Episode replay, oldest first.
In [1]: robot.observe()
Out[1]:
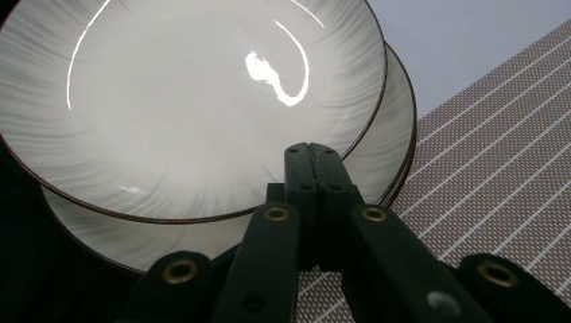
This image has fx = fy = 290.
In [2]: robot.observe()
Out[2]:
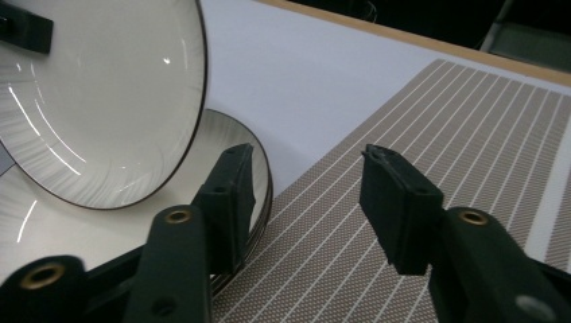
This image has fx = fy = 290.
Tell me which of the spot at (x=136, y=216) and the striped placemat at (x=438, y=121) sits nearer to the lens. The spot at (x=136, y=216).
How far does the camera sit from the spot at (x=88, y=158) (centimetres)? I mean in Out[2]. Roughly 20.7 cm.
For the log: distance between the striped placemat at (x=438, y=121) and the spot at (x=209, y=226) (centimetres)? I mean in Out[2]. Roughly 27.8 cm.
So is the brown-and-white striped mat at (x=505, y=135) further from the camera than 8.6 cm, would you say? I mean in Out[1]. Yes.
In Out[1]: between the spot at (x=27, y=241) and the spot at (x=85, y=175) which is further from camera The spot at (x=27, y=241).
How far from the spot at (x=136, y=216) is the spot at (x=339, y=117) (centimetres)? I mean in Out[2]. Roughly 20.1 cm.
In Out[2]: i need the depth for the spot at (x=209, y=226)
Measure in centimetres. Roughly 7.6 cm.
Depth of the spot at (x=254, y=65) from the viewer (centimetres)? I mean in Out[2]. Roughly 37.8 cm.
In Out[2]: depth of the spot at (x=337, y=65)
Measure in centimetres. Roughly 37.7 cm.
